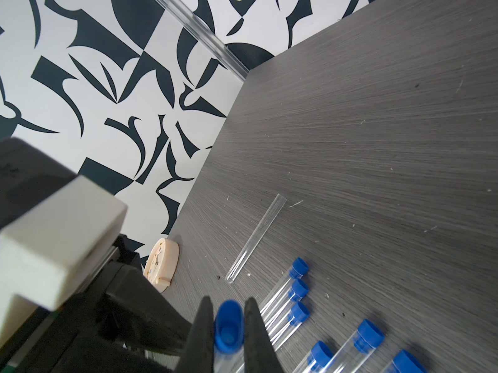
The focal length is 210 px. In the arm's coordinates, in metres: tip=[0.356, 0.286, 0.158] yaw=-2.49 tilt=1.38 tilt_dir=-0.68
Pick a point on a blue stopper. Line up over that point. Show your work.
Blue stopper: pixel (229, 326)
Going straight down, the gripper lands at: (237, 307)
Error right in the picture ≈ 0.011 m, after correcting for the viewing angle (in raw pixels, the point is left of the landing spot)
Error up in the picture ≈ -0.012 m
Picture right, in the arm's axes = (cos(yaw), sin(yaw)) = (cos(-2.49), sin(-2.49)) = (-0.795, -0.606)
Picture up, in the arm's axes = (-sin(yaw), cos(yaw)) = (0.606, -0.795)
Move = error right · picture right + error up · picture up = 0.011 · (-0.795, -0.606) + (-0.012) · (0.606, -0.795) = (-0.016, 0.003) m
Target = tip + move = (0.356, 0.286) + (-0.016, 0.003) = (0.340, 0.289) m
Distance to move = √((-0.016)² + 0.003²) = 0.016 m
Lined up already (within 0.02 m)? 0.016 < 0.02, so yes
